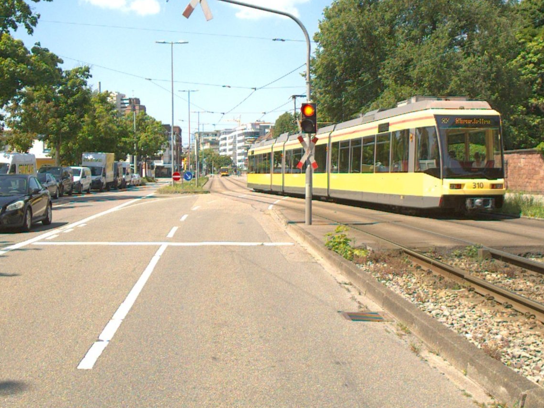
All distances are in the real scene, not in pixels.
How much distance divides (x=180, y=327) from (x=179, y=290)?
239 cm

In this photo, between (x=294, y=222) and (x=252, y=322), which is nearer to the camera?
(x=252, y=322)

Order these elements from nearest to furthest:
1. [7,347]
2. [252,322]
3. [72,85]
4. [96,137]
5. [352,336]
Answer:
[7,347] < [352,336] < [252,322] < [72,85] < [96,137]

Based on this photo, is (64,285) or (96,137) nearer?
(64,285)

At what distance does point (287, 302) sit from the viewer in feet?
30.7

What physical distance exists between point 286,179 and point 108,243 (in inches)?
1085

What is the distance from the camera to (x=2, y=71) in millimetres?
37110

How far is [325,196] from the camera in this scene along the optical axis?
3518 centimetres

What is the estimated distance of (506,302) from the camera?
9.10m

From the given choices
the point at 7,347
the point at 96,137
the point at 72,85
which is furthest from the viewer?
the point at 96,137

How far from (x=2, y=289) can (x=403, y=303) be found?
5.05m

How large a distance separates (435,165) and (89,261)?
1236cm

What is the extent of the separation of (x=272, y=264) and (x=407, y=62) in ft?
185

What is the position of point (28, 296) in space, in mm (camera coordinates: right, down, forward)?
(-2950, 1074, 9285)

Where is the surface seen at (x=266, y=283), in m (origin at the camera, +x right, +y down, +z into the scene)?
(-0.08, 1.05, 10.79)

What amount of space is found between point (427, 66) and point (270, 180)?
53.9 ft

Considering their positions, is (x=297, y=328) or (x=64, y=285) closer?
(x=297, y=328)

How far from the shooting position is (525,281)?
1115cm

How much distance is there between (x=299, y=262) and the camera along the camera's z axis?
13.2 meters

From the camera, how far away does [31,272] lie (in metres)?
11.5

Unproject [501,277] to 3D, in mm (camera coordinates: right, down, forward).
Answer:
(3303, 1011, 11402)

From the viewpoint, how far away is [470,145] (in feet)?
82.7

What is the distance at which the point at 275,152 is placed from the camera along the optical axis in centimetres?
4690
